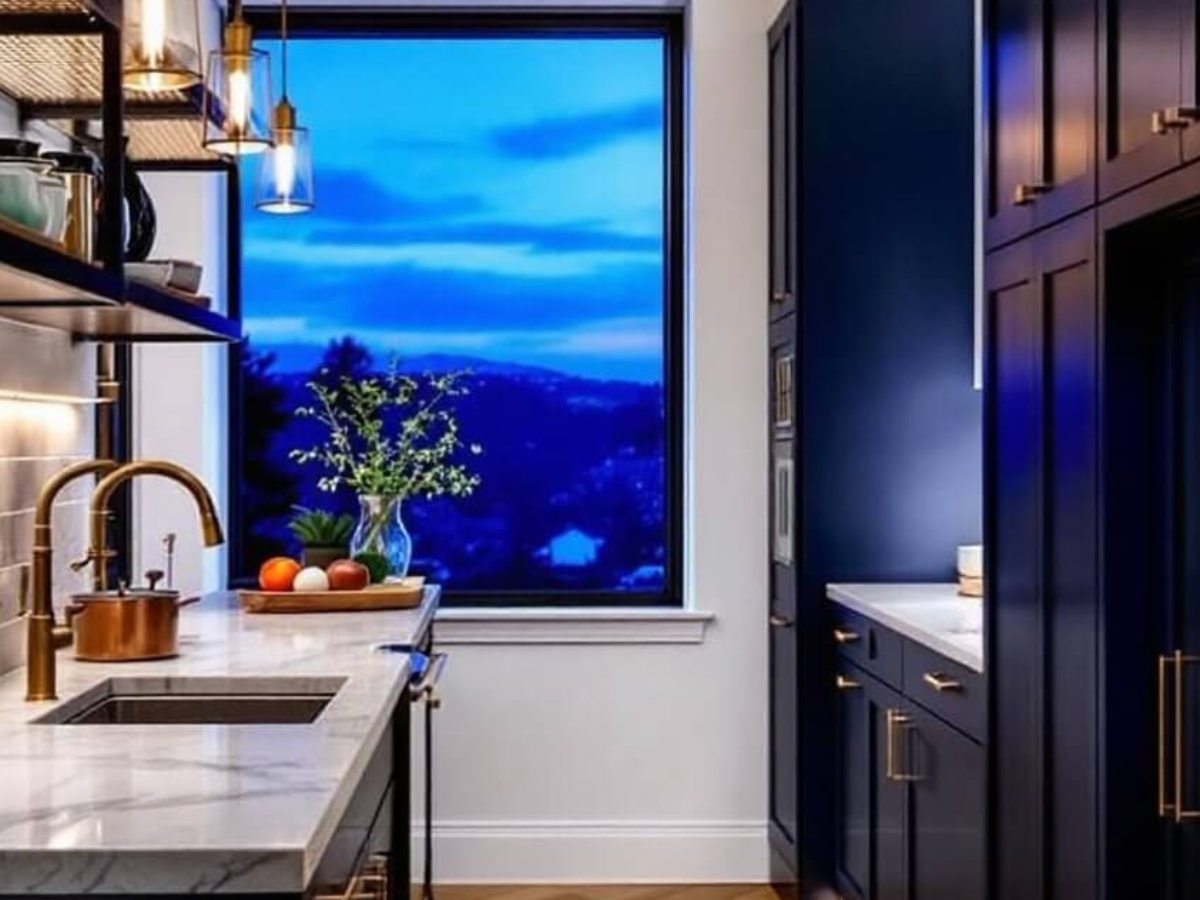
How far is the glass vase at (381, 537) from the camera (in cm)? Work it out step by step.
Edges: (383, 497), (383, 577)
True size ~ 20.9 cm
Size in the image = 577 - 497 = 80 px
Focal length ~ 1750 px
Distance from the camera = focal length * true size / size in the image = 1750 * 20.9 / 80 = 457.2 cm
